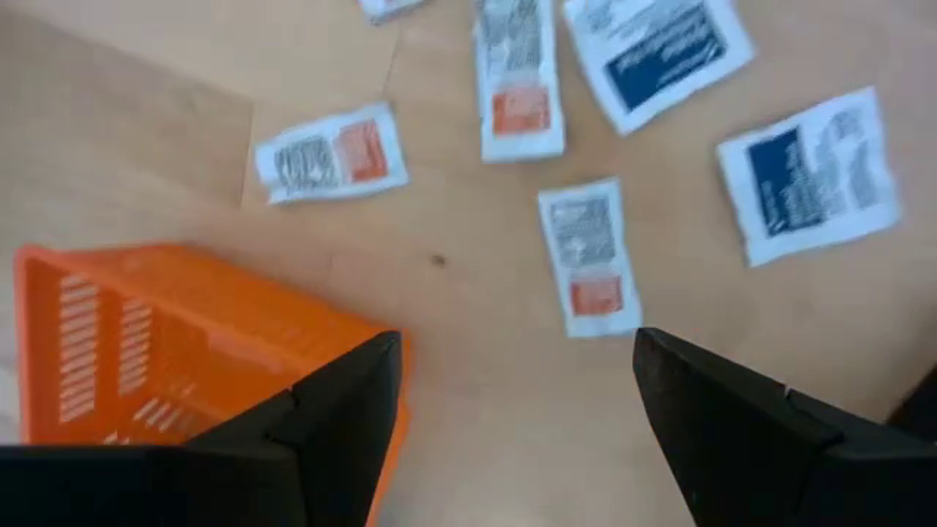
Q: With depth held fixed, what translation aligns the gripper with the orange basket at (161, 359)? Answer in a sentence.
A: Lining the jaws up with the orange basket at (161, 359) requires a translation of 6.8 in left and 3.1 in down.
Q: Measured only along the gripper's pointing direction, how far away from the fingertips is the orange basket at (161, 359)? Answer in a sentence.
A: In the pointing direction, the distance still to close between the jaws and the orange basket at (161, 359) is 4.7 in.
